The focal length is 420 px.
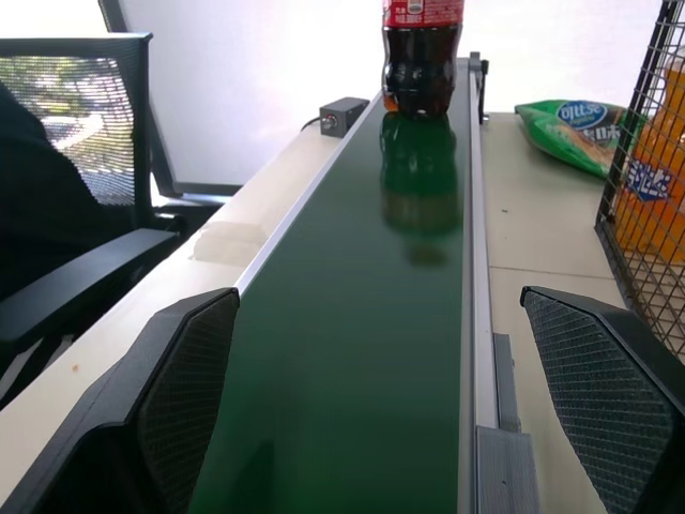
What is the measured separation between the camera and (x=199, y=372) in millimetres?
77

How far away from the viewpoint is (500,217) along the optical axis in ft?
1.128

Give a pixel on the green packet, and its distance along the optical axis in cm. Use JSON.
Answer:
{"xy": [569, 130], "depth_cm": 40.8}

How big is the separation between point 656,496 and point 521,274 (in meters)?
0.236

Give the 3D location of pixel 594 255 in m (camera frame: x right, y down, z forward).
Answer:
(0.179, -0.002, 0.296)

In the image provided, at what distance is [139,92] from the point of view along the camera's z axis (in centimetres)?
66.4

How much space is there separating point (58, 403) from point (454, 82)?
34.0cm

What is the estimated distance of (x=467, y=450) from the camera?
0.345 ft

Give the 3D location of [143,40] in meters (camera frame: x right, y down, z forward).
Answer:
(-0.302, -0.337, 0.646)

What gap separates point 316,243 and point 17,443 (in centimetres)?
16.7

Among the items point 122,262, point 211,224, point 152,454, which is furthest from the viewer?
point 122,262

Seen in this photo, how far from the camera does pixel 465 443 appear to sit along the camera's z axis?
10.5 cm

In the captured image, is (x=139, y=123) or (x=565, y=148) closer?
(x=565, y=148)

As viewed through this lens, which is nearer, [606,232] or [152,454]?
[152,454]

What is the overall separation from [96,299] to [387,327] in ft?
1.486

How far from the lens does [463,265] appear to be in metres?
0.167

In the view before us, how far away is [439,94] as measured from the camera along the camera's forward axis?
0.330m

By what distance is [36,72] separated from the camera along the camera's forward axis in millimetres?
712
